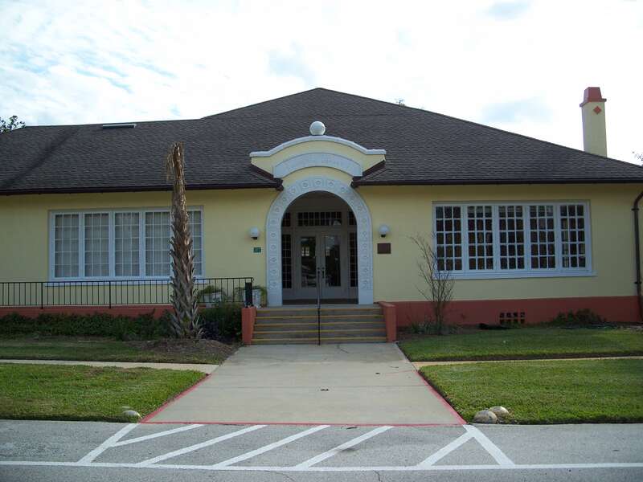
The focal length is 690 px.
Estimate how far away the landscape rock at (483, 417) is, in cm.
764.7
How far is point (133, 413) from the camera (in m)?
8.101
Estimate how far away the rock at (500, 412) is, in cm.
792.7
